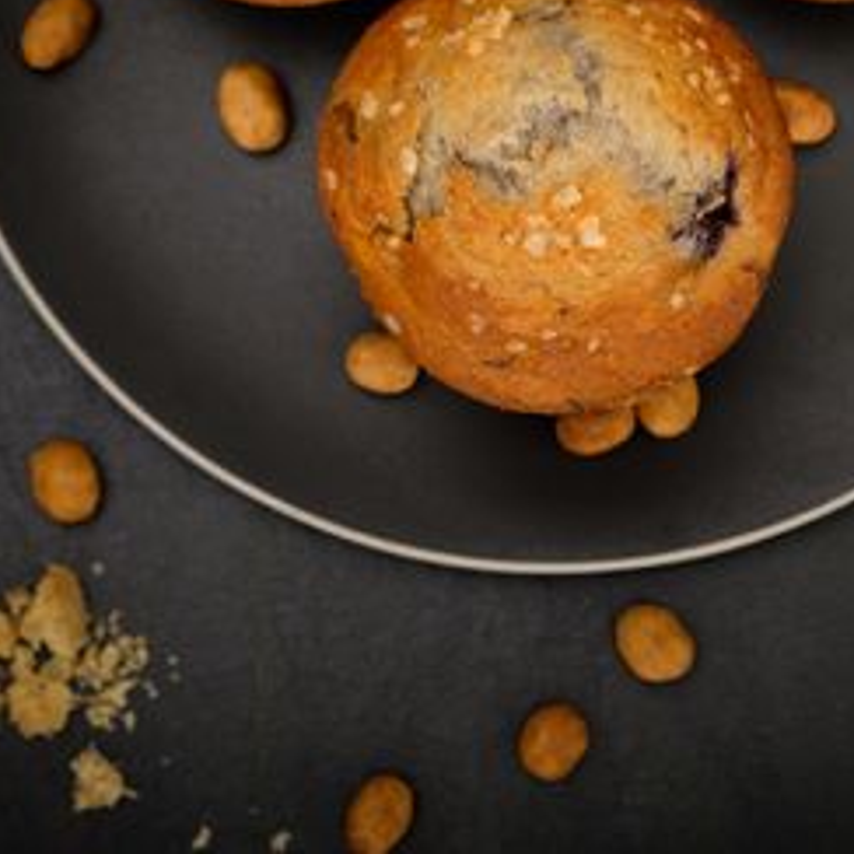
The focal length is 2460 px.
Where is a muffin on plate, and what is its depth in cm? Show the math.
Pixel: (558, 180)
Edges: (344, 68), (761, 295)
Apparent size = sqrt((761 - 344)^2 + (295 - 68)^2) = 475 px
Real size ≈ 7.8 cm
Depth = focal length * real size / apparent size = 2460 * 7.8 / 475 = 40.4 cm
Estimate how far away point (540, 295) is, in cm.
40.2
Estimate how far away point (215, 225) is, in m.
0.454
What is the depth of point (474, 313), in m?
0.406
